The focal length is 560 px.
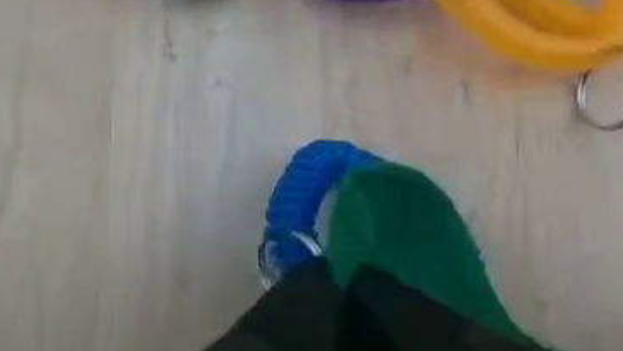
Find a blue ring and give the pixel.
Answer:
[308, 190]

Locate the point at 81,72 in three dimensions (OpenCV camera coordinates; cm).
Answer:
(-5.3, -2.4, 12.3)

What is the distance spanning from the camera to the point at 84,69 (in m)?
0.124

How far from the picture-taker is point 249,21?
5.18 inches

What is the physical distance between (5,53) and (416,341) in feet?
0.362

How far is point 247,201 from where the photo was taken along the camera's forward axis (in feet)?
0.398

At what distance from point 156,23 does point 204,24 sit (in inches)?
0.44

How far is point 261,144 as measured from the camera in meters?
0.125

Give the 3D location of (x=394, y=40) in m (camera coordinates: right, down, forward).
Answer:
(0.019, -0.032, 0.134)

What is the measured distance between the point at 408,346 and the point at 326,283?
24 millimetres

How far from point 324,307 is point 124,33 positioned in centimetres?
8.4

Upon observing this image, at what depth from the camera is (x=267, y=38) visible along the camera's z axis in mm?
131

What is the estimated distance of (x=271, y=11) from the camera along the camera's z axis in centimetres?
13.3

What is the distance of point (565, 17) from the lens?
12.9 cm

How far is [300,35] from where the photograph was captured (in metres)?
0.132
